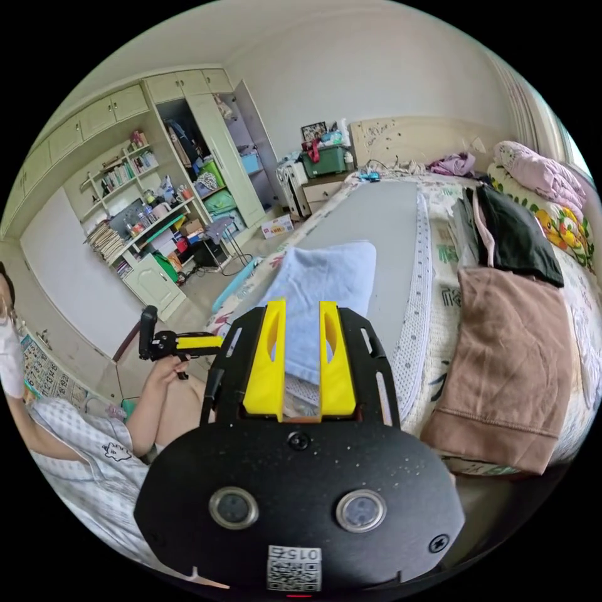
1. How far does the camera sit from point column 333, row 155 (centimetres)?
It's 161 centimetres away.
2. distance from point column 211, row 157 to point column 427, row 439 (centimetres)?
About 304 centimetres apart.
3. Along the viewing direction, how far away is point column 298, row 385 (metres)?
It's roughly 0.34 metres from the lens.
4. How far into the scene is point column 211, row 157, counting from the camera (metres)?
The camera is 1.72 metres from point column 211, row 157.
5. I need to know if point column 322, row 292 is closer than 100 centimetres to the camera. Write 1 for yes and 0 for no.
1
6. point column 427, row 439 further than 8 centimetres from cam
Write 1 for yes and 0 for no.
1
